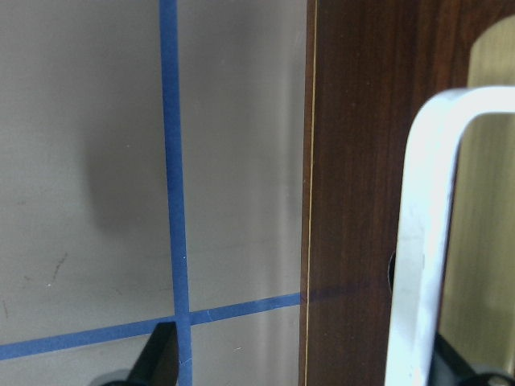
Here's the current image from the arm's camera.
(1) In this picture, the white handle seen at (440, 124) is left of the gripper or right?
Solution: Easy: right.
